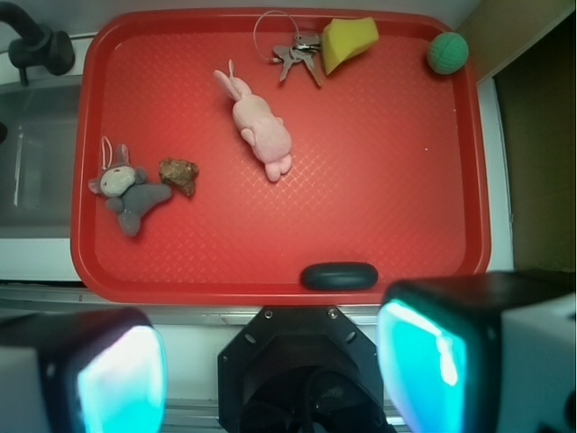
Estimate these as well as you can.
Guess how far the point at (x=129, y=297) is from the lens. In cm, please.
29.4 centimetres
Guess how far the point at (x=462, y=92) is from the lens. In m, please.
0.324 metres
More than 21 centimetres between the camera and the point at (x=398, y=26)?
Yes
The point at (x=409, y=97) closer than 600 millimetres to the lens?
Yes
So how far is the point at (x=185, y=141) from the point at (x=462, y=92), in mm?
317 millimetres
